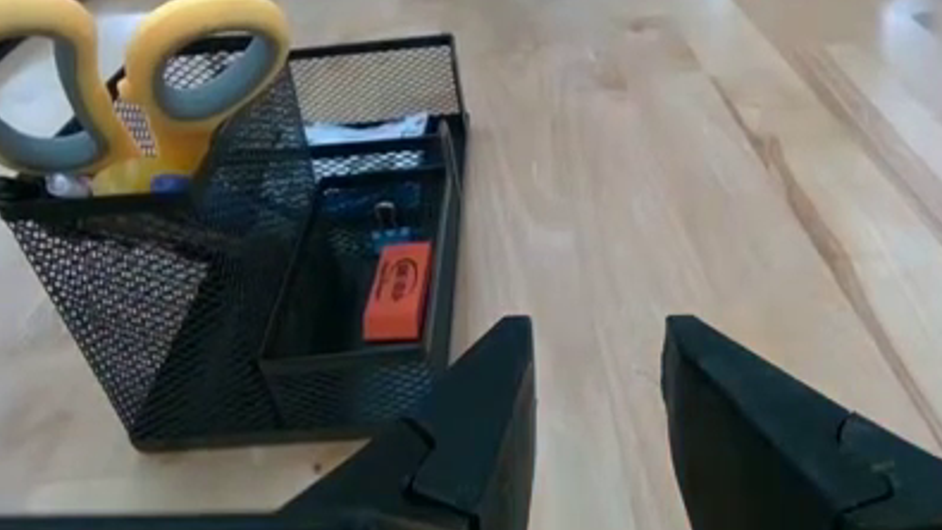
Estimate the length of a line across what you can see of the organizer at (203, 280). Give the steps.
Physical span ≈ 15.1 cm
Opposite edges: (82, 351), (458, 186)
Apparent span = √((458 − 82)² + (351 − 186)²) = 411 px
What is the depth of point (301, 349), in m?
0.27
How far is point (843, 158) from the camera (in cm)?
35.8
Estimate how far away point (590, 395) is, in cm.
25.7
